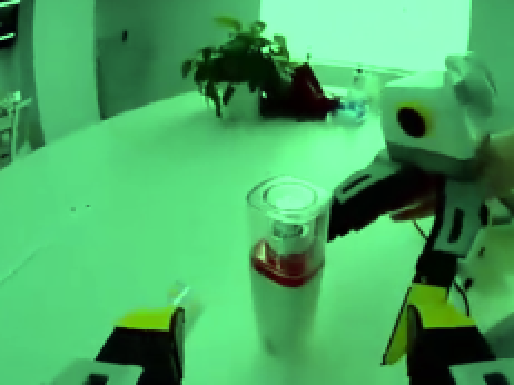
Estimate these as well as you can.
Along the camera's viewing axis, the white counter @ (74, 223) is 391 mm out.
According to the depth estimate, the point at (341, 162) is 582 mm from the camera.
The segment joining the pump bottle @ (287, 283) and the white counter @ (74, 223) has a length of 416 mm.
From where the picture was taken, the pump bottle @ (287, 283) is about 144 mm away.
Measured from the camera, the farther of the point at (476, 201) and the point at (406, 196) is the point at (406, 196).
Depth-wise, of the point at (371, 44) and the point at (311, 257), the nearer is the point at (311, 257).
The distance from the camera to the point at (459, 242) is 127 mm.
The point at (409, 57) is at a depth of 1707 mm.
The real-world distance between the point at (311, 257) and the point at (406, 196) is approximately 102 mm.
